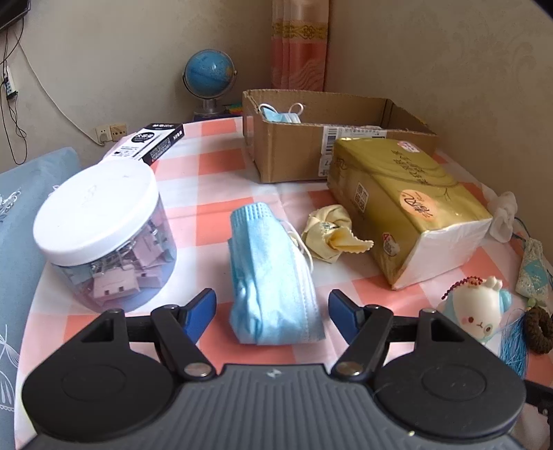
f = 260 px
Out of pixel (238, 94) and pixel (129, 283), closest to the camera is pixel (129, 283).
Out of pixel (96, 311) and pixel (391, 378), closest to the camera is pixel (391, 378).
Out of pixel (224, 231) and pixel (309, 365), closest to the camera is pixel (309, 365).
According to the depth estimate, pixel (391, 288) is 6.9 inches from the camera.
